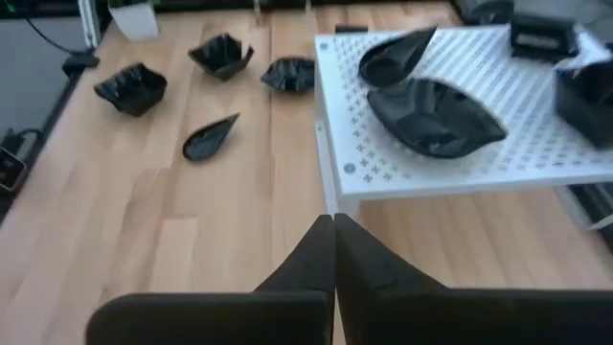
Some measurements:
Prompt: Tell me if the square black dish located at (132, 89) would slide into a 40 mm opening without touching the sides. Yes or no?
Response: No.

